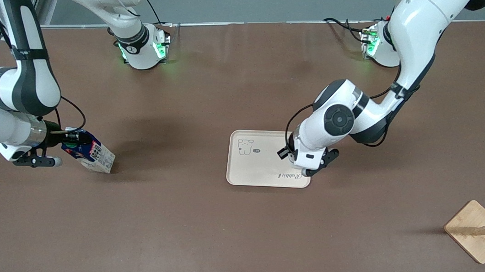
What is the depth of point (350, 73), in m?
1.261
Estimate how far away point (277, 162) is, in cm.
112.7
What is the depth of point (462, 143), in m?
1.143
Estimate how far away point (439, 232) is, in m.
1.029
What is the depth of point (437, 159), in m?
1.121
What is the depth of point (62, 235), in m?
1.050
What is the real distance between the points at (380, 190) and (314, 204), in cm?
24.6
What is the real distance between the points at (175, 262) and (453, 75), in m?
1.309
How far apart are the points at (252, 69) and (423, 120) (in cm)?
71.3
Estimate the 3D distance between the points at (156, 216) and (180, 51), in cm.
71.6
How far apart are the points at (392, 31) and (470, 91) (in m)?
0.796
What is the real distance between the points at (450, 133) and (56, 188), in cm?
149.6
